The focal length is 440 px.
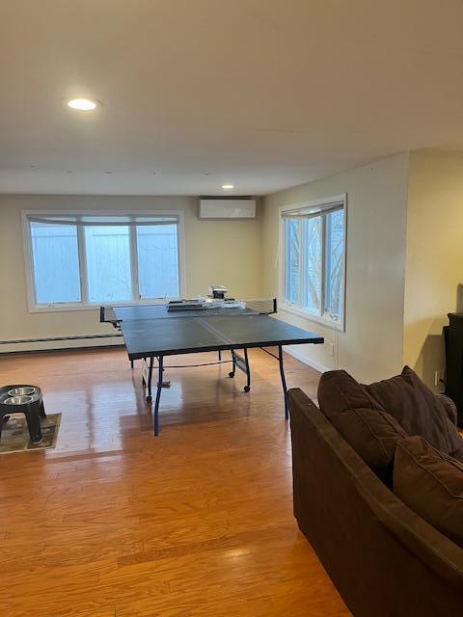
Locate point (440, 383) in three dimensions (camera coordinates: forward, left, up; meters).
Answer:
(3.84, -1.82, -0.65)

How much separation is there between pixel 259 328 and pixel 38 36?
2805 millimetres

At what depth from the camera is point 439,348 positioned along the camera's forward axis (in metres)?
3.79

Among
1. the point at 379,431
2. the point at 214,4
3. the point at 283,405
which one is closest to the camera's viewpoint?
the point at 214,4

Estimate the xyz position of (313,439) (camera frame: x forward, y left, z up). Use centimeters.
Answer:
(193, -36, -57)

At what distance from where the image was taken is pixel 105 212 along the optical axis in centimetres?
640

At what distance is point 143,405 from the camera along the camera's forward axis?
4.20m

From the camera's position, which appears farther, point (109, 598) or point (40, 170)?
point (40, 170)

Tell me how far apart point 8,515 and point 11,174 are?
3266 millimetres

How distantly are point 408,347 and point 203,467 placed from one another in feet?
6.47

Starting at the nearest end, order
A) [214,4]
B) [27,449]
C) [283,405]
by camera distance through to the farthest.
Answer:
[214,4], [27,449], [283,405]

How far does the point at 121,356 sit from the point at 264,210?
309 centimetres

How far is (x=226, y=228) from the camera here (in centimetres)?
686

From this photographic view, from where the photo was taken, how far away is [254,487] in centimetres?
275

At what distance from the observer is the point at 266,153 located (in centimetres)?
358

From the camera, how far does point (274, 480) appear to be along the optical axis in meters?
2.83

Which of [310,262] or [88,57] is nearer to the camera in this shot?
[88,57]

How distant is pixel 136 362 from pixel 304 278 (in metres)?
2.47

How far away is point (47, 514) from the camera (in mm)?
2506

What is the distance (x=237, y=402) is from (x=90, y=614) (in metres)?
2.55

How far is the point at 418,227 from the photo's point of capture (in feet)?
11.9

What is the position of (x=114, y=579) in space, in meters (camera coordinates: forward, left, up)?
(2.00, 0.53, -1.23)

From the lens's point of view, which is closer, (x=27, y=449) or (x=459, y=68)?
(x=459, y=68)
